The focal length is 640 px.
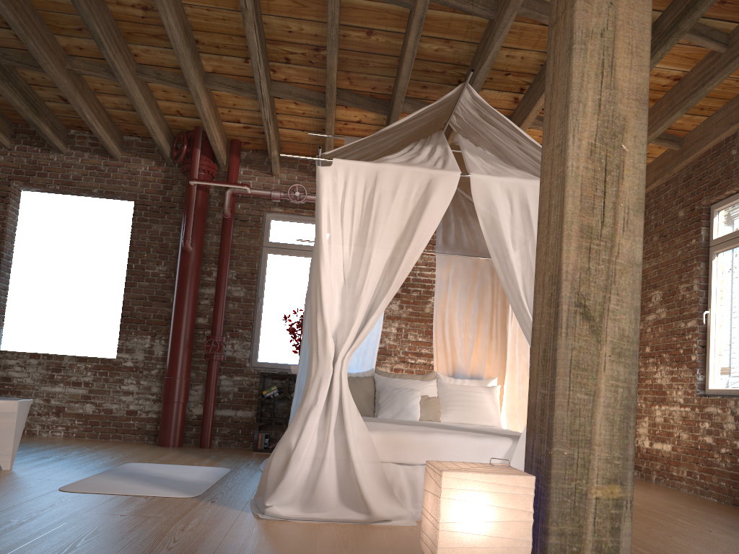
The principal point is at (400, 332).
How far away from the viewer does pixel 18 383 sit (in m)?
6.78

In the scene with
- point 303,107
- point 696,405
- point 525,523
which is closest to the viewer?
point 525,523

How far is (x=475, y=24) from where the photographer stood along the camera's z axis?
4770mm

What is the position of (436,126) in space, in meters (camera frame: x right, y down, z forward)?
(0.24, -1.44, 4.45)

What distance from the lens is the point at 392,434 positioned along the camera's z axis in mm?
3866

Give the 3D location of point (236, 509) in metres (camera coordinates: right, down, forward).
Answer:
(-0.94, 1.02, 3.65)

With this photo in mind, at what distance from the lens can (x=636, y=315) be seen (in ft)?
7.05

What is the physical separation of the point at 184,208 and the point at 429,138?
3.46m

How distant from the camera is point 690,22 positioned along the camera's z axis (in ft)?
13.7

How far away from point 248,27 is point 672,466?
210 inches

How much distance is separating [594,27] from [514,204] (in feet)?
5.66

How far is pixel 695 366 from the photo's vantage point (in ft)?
19.3

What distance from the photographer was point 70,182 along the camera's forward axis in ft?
23.0

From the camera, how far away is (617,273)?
2154mm

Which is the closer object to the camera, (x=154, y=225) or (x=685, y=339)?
(x=685, y=339)

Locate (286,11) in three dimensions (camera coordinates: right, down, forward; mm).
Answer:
(-871, -2401, 4760)

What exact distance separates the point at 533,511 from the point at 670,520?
2.73m

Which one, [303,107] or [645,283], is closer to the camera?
[303,107]

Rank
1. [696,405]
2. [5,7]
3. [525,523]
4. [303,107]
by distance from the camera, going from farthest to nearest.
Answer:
[303,107] > [696,405] > [5,7] > [525,523]

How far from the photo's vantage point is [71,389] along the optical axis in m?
6.83

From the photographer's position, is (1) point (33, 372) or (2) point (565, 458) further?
(1) point (33, 372)

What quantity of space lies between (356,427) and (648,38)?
249 centimetres

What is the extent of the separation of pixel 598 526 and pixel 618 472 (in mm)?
189
